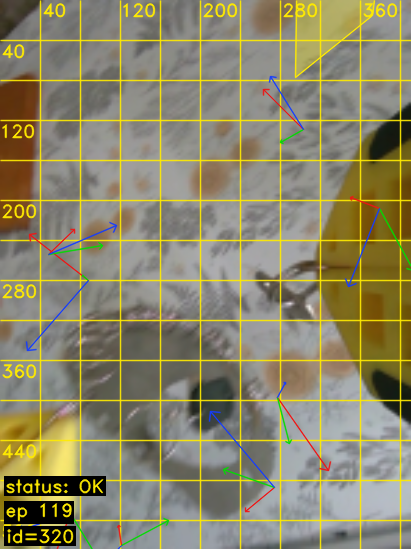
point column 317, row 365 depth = 0.27 m
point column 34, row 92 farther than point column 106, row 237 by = 0.08 m
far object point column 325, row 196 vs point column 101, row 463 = point column 101, row 463
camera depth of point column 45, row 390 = 0.38 m
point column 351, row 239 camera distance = 0.07 m
